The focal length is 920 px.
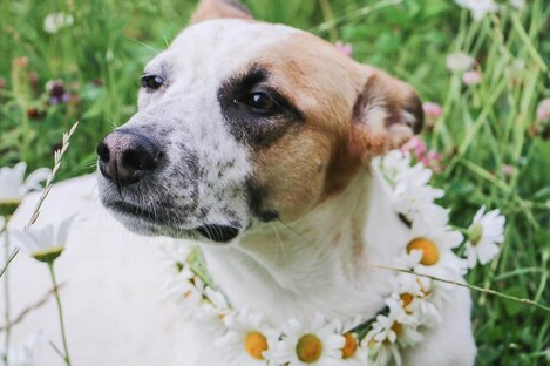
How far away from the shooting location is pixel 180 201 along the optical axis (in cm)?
227

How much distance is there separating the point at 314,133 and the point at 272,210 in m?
0.23

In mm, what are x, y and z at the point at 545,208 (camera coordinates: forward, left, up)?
(3431, -1000, -93)

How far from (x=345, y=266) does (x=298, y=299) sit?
157 mm

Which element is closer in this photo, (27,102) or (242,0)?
(27,102)

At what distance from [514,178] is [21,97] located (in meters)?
1.86

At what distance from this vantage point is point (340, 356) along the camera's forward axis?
7.94 ft

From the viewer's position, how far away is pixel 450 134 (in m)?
3.69

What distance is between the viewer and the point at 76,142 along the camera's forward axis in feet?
12.2

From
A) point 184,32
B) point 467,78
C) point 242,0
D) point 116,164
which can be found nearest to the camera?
point 116,164

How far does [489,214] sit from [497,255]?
0.42 m

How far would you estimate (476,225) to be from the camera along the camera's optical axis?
253cm

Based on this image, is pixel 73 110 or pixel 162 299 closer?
pixel 162 299

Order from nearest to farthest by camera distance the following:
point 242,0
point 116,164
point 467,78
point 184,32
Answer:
point 116,164 → point 184,32 → point 467,78 → point 242,0

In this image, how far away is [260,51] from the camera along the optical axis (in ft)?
7.88

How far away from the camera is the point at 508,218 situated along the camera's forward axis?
3.29 metres

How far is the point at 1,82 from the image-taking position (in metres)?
3.81

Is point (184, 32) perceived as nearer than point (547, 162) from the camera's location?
Yes

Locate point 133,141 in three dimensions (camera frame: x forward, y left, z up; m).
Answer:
(2.18, 0.34, 0.10)

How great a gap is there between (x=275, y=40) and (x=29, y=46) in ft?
6.81

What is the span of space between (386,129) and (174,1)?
2816 millimetres

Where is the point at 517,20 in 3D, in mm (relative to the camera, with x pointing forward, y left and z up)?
(3217, -840, 562)

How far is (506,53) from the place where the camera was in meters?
3.24
